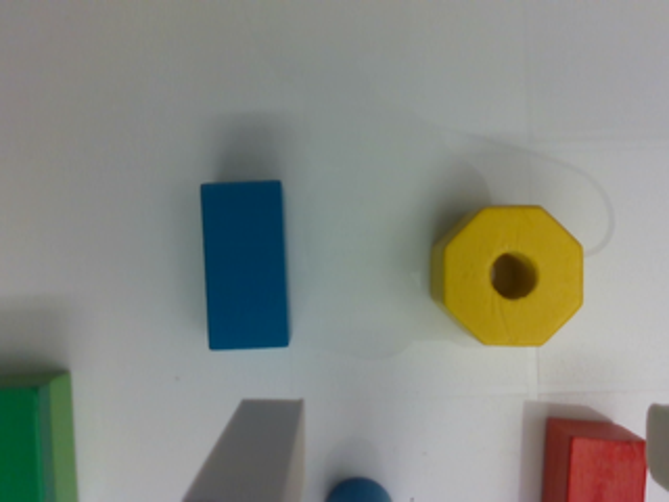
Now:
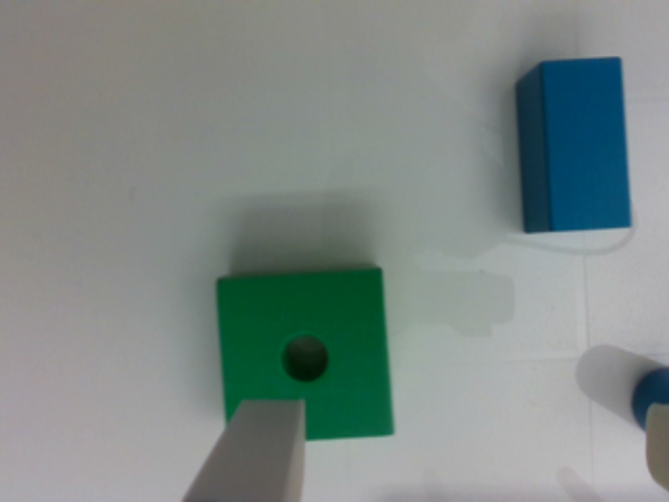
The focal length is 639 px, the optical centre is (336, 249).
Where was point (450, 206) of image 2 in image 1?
[145, 313]
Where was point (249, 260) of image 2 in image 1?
out of view
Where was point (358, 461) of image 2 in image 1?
out of view
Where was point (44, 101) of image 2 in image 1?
out of view
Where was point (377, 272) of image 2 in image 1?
[31, 390]
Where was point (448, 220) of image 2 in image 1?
[143, 327]
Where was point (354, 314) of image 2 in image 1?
[7, 432]
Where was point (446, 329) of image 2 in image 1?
[139, 437]
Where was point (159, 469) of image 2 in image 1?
out of view
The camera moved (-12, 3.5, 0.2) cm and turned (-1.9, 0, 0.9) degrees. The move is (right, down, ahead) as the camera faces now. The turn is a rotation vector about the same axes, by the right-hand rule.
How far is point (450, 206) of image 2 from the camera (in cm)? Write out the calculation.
Same point in image 1: (145, 313)
Lens distortion: small
Corrected for the turn = (145, 313) rotated by (1.9, 0, -0.9) degrees = (146, 295)
Disparity in x = 146 - 450 = -304 px
Pixels from centre = 146 - 336 = -190 px
Depth = (focal length * move right - pixels from centre * move ahead) / disparity = (639 * (-12) - (-190) * 0.2) / (-304) = (-7668 - (-38)) / (-304) = -7630 / (-304) = 25.1 cm
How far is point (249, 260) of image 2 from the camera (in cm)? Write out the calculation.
Same point in image 1: out of view, so can't triangulate
Depth: about 25.5 cm
